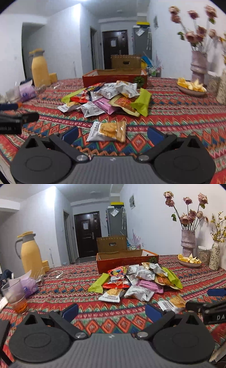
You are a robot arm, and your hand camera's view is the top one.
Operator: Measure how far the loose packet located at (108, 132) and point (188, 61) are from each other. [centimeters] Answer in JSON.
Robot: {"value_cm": 110.4}
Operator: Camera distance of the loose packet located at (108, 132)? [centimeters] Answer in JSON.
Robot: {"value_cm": 21.5}
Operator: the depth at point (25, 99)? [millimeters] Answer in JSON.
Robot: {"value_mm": 448}
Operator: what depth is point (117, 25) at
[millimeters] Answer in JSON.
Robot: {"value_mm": 3922}
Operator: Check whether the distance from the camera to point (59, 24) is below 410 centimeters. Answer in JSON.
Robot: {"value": true}
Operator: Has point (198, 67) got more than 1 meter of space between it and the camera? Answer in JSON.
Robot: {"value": false}
